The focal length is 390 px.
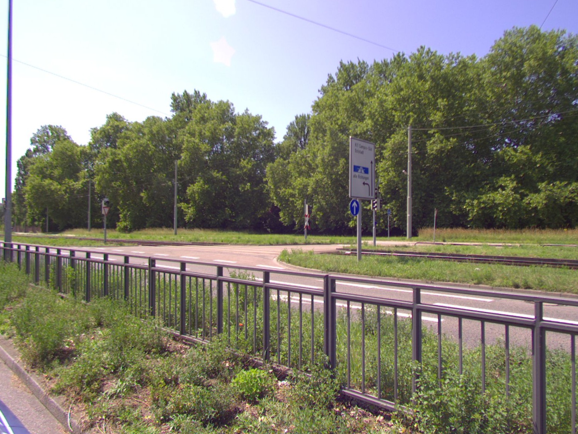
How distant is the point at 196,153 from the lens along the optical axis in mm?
65386

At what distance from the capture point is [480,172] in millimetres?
40399

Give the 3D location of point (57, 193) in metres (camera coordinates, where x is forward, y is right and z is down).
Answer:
(81.75, -47.92, -4.83)

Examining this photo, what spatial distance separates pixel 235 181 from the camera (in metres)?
64.6

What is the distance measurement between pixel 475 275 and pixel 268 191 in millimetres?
53515

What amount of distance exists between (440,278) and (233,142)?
69808 mm

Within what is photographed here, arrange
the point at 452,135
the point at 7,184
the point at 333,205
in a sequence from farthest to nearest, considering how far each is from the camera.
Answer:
1. the point at 333,205
2. the point at 452,135
3. the point at 7,184

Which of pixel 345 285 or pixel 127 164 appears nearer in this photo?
pixel 345 285

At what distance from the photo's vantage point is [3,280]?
7072 mm

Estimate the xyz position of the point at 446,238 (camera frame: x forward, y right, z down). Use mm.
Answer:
(33525, 13886, 1873)

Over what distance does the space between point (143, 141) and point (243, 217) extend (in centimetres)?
2171

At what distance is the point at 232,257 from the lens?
64.8ft

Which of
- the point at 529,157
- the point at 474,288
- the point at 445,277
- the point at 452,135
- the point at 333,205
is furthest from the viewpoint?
the point at 333,205

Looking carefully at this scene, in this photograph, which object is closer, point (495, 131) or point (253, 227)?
point (495, 131)

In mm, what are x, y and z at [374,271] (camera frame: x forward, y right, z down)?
(12164, 2727, 1695)

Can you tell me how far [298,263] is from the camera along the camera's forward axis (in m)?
14.9

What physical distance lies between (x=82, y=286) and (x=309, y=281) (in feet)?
20.3

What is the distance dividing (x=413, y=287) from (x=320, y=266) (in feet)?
13.6

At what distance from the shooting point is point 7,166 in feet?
38.3

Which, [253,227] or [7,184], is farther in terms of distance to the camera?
[253,227]

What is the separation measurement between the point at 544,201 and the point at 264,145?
156ft

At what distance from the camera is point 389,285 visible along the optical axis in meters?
10.8

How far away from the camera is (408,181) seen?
41097 mm
